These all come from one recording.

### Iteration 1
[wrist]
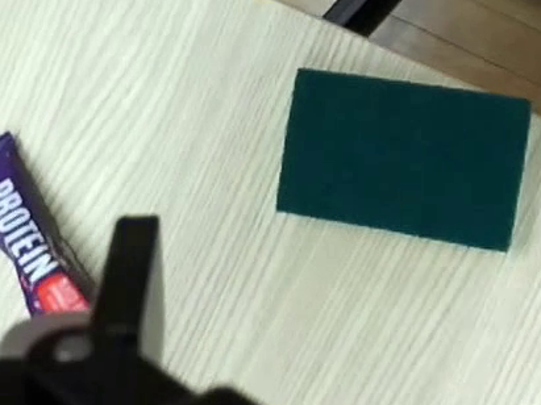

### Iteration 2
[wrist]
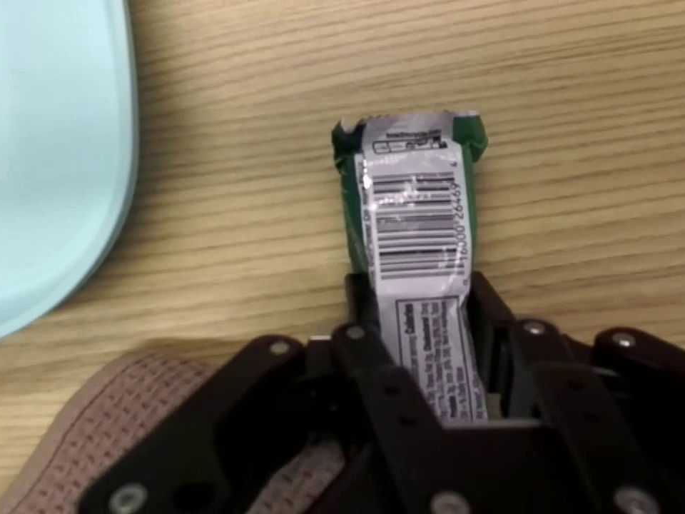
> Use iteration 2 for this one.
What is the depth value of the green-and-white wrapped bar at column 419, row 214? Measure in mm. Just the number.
158

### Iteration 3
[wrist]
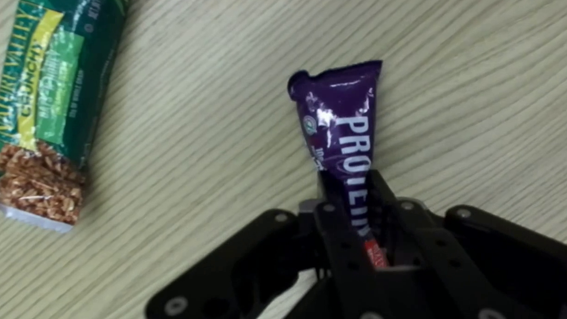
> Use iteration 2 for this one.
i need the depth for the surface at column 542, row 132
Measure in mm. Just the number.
184

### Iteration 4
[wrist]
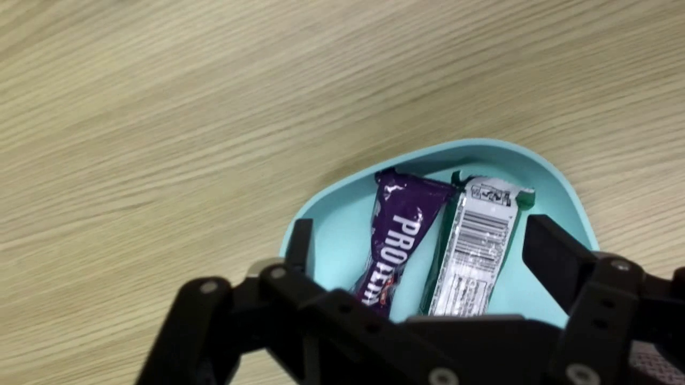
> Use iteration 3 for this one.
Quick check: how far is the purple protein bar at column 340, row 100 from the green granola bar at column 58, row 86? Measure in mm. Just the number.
132
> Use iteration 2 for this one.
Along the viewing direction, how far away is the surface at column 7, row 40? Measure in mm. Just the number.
182
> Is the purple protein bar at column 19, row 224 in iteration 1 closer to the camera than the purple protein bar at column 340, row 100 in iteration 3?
No.
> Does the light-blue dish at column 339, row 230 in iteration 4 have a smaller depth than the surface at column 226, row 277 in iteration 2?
No.
